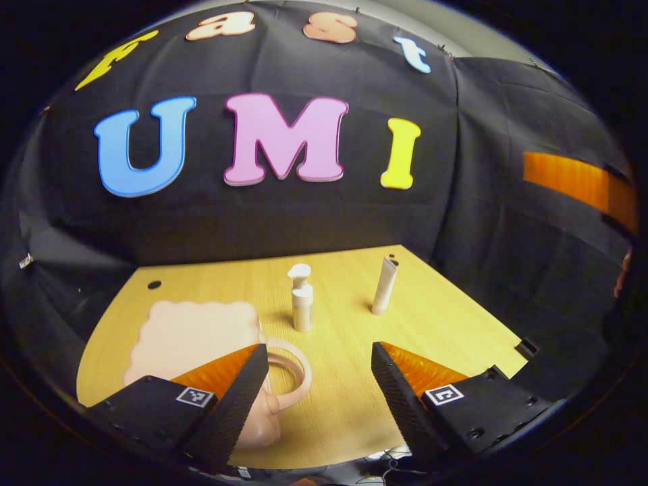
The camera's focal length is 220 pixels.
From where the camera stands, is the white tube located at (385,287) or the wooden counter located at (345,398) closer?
the wooden counter
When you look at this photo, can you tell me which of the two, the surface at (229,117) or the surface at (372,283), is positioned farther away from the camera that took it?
the surface at (372,283)
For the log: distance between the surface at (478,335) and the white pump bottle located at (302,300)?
469 millimetres
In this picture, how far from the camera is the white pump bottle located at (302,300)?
410 millimetres
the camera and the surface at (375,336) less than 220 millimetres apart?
no
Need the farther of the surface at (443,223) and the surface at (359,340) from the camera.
the surface at (443,223)
